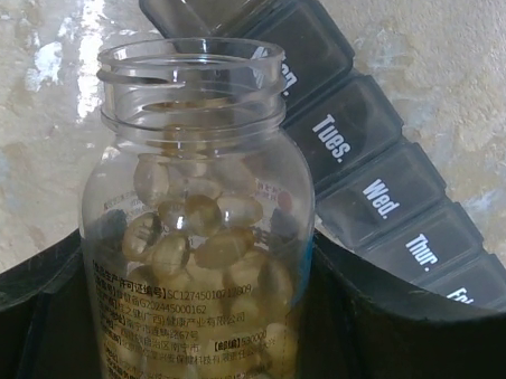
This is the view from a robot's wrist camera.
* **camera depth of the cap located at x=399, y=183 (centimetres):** 14.4
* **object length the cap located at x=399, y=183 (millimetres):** 40
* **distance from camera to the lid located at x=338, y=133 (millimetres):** 136
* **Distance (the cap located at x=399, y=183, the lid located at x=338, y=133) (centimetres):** 2.8
